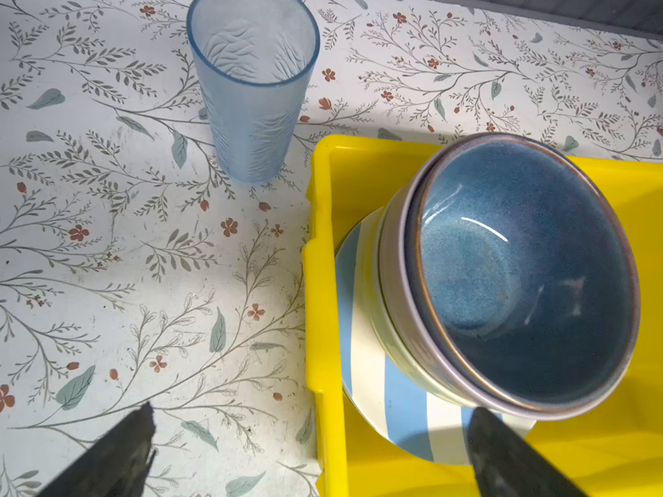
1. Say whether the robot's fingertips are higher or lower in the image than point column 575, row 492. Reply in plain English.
The robot's fingertips are higher in the image.
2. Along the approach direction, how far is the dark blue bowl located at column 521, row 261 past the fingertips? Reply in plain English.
Projected onto the approach axis, the distance from the fingertips to the dark blue bowl located at column 521, row 261 comes to 0.139 m.
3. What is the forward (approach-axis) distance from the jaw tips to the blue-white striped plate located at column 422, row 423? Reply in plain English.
Looking down the gripper's axis, the fingertips are behind the blue-white striped plate located at column 422, row 423 by 0.097 m.
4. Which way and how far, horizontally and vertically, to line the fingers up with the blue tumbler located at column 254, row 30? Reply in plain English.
The sideways and vertical offset from the gripper's axis to the blue tumbler located at column 254, row 30 is 0.036 m to the left and 0.112 m up.
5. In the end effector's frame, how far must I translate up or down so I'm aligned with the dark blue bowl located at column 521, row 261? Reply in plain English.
The TCP, moving up or down in gripper coordinates to center on the dark blue bowl located at column 521, row 261, needs to go 0.028 m down.
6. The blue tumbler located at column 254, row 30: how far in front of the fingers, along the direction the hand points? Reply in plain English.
Ignoring sideways offset, the blue tumbler located at column 254, row 30 is ahead of the fingertips along the gripper's axis by 0.223 m.
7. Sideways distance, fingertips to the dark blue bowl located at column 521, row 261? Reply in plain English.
Laterally, the dark blue bowl located at column 521, row 261 lies away from the gripper tips by 0.157 m to the right.
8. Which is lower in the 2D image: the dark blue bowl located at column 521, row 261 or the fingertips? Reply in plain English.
In the 2D image, the fingertips appear lower than the dark blue bowl located at column 521, row 261.
